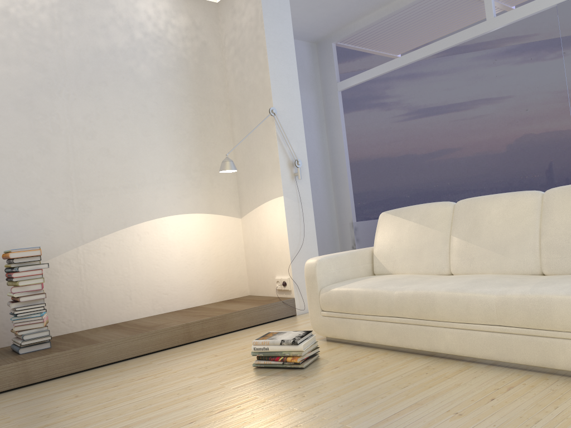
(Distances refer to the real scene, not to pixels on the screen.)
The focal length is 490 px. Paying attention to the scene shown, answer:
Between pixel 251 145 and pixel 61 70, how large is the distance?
1755 mm

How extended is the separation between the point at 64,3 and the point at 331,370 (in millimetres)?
3629

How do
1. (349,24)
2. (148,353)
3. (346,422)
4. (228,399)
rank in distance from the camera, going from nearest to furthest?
(346,422) → (228,399) → (148,353) → (349,24)

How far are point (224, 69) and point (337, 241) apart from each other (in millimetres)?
3414

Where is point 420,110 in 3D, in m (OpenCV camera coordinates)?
(2.86, -2.20, 10.44)

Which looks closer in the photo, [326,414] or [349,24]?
[326,414]

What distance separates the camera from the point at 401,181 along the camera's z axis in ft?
34.4

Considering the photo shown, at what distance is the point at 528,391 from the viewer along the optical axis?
207 cm

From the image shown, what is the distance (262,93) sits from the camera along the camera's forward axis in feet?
15.1

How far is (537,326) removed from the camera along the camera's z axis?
7.38ft

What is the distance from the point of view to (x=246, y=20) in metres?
4.72

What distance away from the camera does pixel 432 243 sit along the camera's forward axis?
3317 mm

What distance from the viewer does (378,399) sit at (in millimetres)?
2166

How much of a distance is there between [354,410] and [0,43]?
367 cm

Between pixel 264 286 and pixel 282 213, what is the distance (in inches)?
31.1

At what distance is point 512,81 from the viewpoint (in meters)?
10.1

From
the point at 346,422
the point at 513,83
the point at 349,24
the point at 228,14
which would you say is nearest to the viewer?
the point at 346,422

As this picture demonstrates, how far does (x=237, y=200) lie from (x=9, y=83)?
2.21 meters

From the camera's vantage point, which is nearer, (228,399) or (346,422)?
(346,422)

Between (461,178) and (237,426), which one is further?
(461,178)

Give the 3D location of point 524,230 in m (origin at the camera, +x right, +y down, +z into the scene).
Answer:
(1.39, 0.10, 2.86)

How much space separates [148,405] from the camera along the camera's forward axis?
8.00 ft

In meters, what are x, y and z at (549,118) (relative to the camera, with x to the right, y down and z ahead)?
(5.33, -1.92, 9.98)
